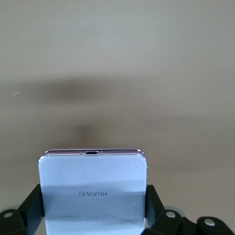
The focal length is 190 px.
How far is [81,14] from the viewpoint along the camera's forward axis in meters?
0.221

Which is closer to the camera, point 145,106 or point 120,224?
point 120,224

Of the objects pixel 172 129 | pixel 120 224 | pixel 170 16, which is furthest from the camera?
pixel 172 129

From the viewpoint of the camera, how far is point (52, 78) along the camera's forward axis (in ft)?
0.774

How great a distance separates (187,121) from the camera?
0.278 metres

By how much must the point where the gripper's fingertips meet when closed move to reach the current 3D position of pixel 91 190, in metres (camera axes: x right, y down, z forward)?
(0.001, -0.012, -0.027)

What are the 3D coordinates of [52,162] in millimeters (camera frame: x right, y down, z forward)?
(-46, 31, 131)

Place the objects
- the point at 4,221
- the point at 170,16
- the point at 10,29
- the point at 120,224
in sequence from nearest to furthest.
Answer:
the point at 4,221 < the point at 120,224 < the point at 10,29 < the point at 170,16

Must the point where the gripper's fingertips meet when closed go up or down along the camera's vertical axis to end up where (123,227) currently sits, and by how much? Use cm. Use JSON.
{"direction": "down", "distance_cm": 1.9}

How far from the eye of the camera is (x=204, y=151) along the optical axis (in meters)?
0.296

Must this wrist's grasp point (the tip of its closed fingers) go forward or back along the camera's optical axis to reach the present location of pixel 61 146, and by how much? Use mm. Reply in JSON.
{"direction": "forward", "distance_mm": 99}

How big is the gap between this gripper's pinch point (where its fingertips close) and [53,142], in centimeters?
12.2

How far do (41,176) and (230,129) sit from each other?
0.275 m

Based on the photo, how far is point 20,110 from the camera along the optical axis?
0.791ft

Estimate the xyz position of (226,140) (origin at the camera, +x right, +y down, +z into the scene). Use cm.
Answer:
(16.5, 3.5, 29.6)

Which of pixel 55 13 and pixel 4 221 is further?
pixel 55 13

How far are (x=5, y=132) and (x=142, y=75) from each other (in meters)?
0.199

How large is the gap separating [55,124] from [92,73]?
8.6 centimetres

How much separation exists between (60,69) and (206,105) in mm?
206

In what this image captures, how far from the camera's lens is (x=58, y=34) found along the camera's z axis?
22.3cm

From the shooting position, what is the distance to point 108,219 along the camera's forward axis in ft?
0.460

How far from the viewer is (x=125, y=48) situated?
238 mm

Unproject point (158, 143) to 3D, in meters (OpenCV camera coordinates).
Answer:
(0.060, 0.038, 0.281)

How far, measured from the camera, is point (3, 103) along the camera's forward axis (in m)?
0.236

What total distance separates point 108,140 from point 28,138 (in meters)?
0.110

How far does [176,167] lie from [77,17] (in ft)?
0.820

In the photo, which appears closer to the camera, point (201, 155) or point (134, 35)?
point (134, 35)
